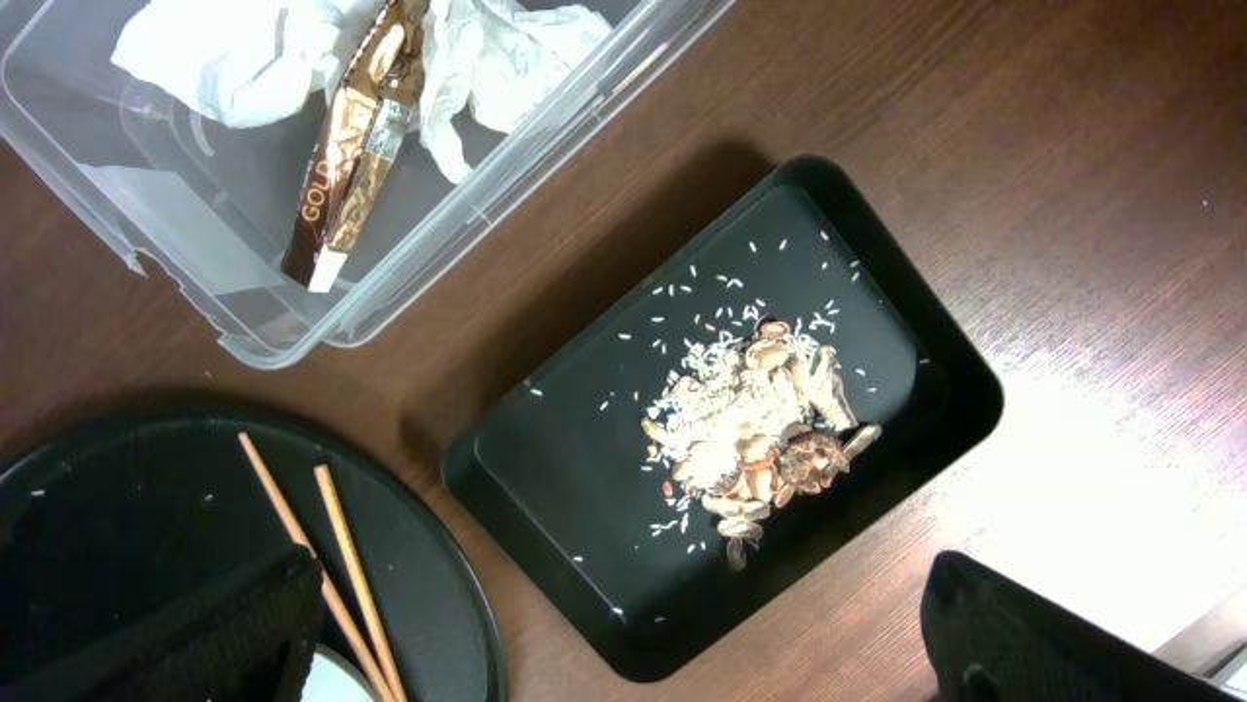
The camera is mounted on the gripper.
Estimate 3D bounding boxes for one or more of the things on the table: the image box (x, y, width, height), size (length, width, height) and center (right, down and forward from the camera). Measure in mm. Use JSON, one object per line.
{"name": "black rectangular tray", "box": [442, 158, 561, 523], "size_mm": [283, 190, 27], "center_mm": [56, 48, 372]}

